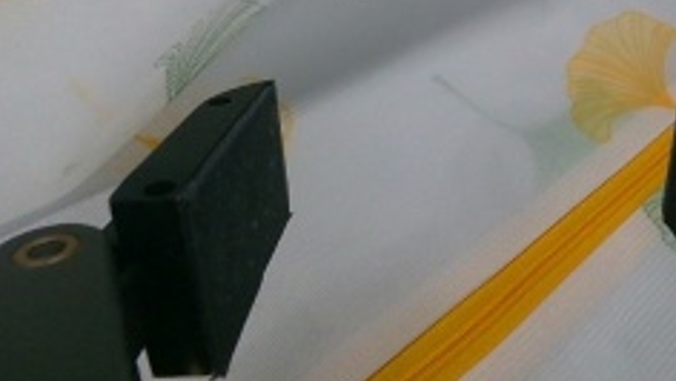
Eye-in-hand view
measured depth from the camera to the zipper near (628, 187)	15.7 cm
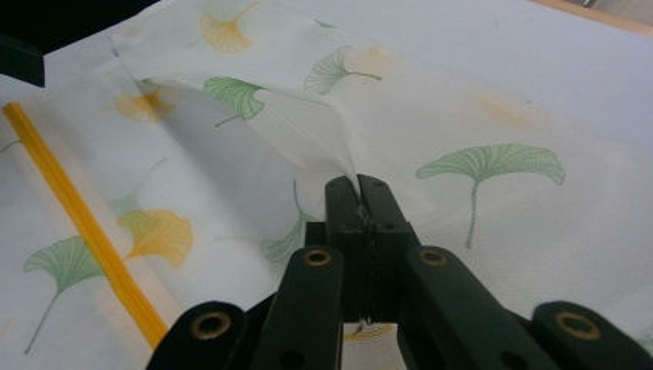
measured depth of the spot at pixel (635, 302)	15.2 cm
